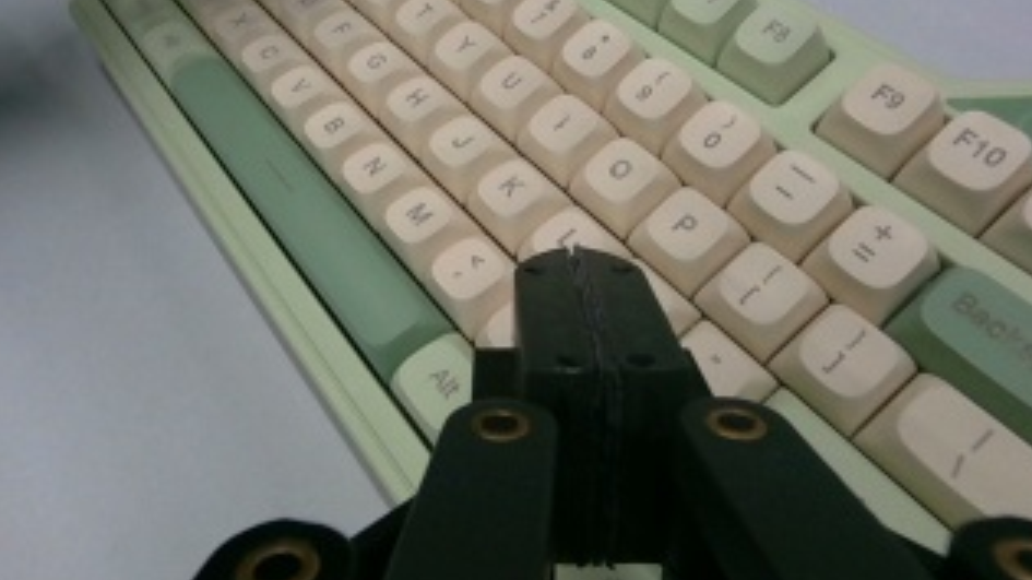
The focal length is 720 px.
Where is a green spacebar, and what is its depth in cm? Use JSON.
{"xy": [388, 316], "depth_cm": 14.7}
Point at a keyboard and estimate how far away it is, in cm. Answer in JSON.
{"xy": [457, 77], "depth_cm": 17.7}
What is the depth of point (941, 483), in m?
0.110
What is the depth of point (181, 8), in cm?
22.4
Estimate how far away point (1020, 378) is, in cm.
11.2
